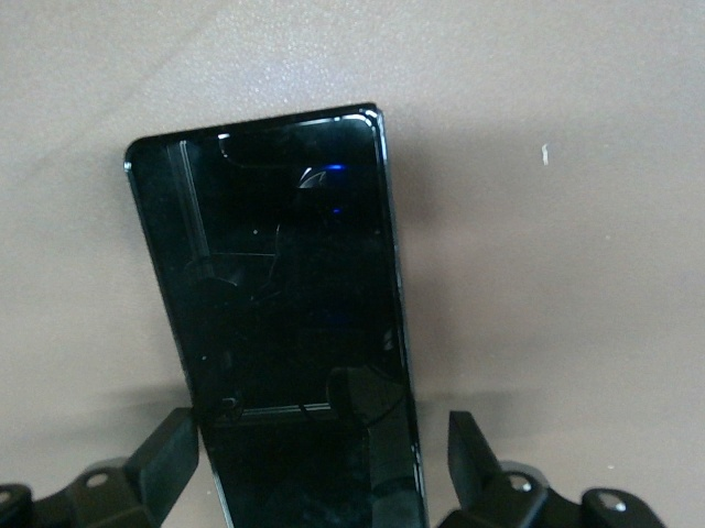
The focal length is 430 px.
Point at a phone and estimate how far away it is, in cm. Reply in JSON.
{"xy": [266, 215], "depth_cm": 11.7}
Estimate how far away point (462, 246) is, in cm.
13.4
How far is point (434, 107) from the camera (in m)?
0.121
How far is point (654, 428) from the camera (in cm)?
15.7
